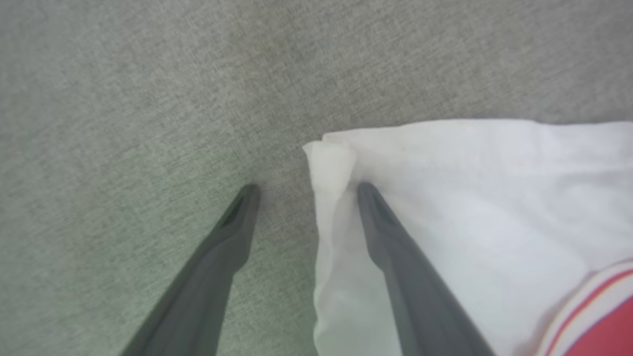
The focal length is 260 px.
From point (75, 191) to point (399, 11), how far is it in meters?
0.14

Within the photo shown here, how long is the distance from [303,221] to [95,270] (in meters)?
0.09

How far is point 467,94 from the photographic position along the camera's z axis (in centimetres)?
9.0

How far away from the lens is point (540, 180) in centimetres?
9.4

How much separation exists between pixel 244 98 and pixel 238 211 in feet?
0.13

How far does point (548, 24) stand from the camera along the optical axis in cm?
8.5

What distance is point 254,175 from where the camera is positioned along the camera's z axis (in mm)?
96

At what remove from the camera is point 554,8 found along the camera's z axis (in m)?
0.08

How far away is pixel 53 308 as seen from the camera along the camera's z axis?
10.8 cm

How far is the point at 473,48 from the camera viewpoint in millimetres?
87

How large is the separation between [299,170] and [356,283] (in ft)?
0.17

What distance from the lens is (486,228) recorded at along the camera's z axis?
97mm

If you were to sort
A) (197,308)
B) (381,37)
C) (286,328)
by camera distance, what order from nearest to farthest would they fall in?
(197,308) → (381,37) → (286,328)

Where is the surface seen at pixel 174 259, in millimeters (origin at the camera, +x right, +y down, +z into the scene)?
(-57, 33, 102)

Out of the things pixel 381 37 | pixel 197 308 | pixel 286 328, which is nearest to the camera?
pixel 197 308

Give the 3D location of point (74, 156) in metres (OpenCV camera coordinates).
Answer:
(-0.095, -0.009, 0.097)

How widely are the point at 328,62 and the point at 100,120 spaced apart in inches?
3.53

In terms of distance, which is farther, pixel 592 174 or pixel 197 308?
pixel 592 174

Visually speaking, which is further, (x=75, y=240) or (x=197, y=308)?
(x=75, y=240)

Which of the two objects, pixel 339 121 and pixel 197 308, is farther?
pixel 339 121

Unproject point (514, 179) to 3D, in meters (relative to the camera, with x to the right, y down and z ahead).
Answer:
(0.076, 0.001, 0.094)

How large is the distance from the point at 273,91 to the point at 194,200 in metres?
0.05

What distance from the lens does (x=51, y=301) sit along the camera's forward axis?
0.352ft
